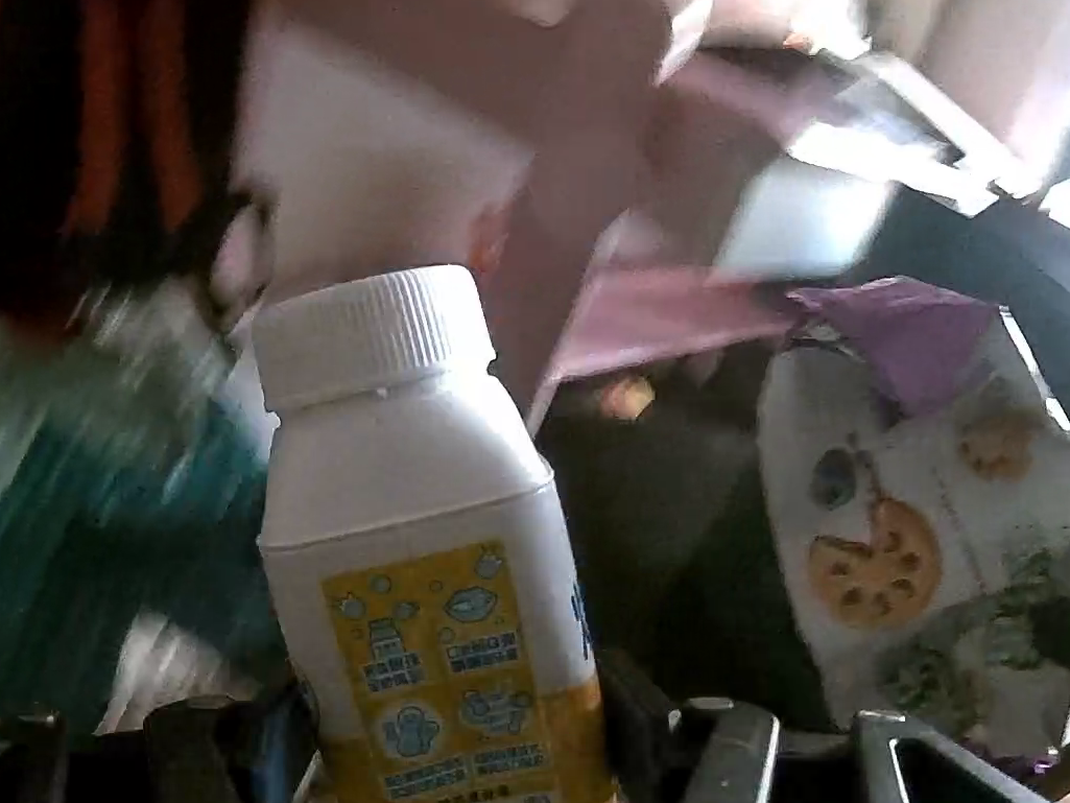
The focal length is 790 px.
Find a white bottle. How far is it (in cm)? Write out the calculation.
Pixel: (413, 538)
Edges: (283, 628), (572, 561)
Apparent size = sqrt((572 - 283)**2 + (628 - 561)**2) = 297 px
True size ~ 4.1 cm
Depth = focal length * true size / apparent size = 790 * 4.1 / 297 = 10.9 cm
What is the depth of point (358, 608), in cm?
10.5
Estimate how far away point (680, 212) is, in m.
0.386
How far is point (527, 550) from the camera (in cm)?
10.4
